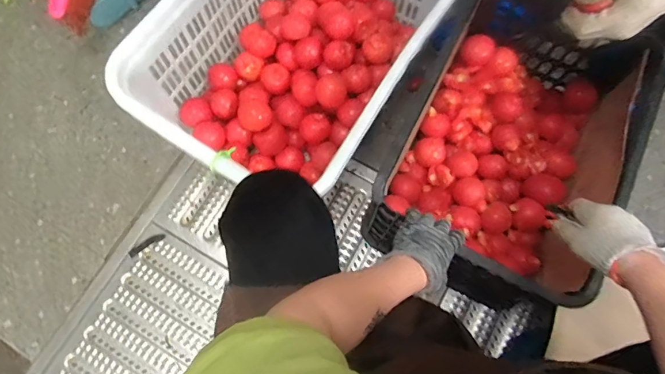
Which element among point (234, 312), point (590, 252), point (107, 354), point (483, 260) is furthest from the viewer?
point (107, 354)

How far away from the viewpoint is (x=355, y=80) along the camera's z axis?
2.740ft

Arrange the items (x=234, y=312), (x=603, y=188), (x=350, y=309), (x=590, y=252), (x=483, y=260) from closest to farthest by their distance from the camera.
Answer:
(x=350, y=309)
(x=234, y=312)
(x=590, y=252)
(x=483, y=260)
(x=603, y=188)

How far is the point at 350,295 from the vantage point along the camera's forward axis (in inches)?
16.34

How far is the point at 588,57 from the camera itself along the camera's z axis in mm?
832

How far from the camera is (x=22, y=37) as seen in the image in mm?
987

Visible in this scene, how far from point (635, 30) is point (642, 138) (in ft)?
0.517

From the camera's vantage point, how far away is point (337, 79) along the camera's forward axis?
801 mm

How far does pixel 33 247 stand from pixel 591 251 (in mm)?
953

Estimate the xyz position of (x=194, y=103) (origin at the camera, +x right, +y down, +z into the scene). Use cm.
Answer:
(-27.3, -16.5, 85.8)

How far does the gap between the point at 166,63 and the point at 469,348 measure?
0.663 metres

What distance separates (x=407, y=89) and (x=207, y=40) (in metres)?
0.430

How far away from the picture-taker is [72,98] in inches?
37.60

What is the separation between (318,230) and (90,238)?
24.05 inches

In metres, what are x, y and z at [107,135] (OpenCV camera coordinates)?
(-0.482, -0.111, 0.928)

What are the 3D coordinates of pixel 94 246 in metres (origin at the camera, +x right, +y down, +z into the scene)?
(-0.469, 0.117, 0.862)

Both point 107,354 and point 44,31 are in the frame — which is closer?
point 107,354

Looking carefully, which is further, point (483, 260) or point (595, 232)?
point (483, 260)

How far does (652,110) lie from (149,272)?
0.893 m

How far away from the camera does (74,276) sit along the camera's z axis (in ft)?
2.768

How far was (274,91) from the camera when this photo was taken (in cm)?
87.3

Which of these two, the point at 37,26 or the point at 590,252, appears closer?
the point at 590,252

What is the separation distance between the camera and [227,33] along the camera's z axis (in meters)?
0.889
